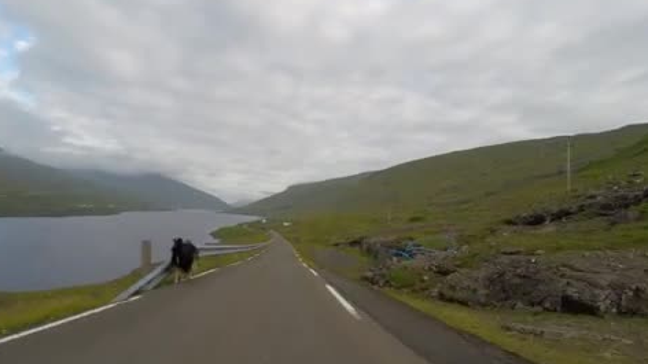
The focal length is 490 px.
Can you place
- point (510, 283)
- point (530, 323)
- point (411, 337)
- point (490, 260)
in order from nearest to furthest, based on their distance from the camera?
point (411, 337) → point (530, 323) → point (510, 283) → point (490, 260)

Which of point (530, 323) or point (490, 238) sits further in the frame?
point (490, 238)

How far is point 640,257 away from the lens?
14.2m

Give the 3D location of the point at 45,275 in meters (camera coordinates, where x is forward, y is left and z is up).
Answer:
(41.86, 24.90, -8.37)

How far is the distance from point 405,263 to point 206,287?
9629 mm

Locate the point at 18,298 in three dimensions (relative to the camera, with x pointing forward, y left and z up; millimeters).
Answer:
(22059, 14489, -5542)

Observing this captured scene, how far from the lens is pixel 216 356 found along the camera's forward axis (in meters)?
6.64

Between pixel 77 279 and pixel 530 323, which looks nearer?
pixel 530 323

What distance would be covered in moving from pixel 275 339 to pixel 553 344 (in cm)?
504

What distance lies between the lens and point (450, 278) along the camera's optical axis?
16.4 m

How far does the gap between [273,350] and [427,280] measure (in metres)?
12.0

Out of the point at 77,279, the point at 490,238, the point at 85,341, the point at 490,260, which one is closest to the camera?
the point at 85,341

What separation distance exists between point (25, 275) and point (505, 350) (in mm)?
45595

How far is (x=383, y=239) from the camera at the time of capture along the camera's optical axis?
142 ft

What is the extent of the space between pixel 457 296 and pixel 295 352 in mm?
9224

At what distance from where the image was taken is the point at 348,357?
23.0ft

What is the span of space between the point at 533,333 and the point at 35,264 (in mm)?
52234

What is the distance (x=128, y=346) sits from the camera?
272 inches

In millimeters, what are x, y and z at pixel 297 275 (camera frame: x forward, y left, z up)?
(21517, 1209, -4167)

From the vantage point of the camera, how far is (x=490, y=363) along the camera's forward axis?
280 inches

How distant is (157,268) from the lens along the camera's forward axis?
15.6 m

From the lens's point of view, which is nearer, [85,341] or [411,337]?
[85,341]

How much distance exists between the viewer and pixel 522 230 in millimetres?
28327
